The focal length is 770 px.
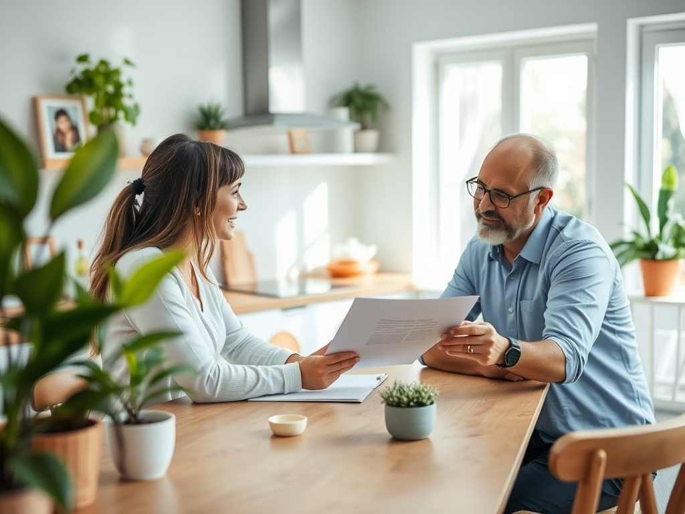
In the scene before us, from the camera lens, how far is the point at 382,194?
15.9ft

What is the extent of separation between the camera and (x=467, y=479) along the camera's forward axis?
1.25 m

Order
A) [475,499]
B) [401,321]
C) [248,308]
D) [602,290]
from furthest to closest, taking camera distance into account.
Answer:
[248,308] > [602,290] > [401,321] > [475,499]

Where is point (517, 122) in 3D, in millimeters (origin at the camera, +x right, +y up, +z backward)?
(1022, 787, -4473)

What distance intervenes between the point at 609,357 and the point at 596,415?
174 mm

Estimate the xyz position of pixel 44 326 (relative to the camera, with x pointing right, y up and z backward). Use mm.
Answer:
(-355, -82, -912)

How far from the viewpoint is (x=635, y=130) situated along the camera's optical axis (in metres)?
4.04

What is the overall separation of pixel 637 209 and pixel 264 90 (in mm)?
2085

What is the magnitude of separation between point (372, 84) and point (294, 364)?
328 cm

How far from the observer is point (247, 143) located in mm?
4293

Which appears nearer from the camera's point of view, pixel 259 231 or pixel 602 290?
pixel 602 290

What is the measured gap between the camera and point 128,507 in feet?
3.69

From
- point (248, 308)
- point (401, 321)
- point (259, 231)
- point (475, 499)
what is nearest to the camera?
point (475, 499)

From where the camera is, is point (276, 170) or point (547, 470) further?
point (276, 170)

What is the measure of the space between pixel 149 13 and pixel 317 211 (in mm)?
1538

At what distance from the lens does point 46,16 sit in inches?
131

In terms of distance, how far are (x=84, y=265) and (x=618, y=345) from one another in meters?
2.30

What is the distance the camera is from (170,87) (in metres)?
3.88

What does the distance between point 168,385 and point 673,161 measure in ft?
10.5

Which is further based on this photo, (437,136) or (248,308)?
(437,136)

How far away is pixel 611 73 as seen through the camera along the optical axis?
154 inches

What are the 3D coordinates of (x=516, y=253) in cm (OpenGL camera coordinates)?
(51, 1, -225)

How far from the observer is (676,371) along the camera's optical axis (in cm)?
374
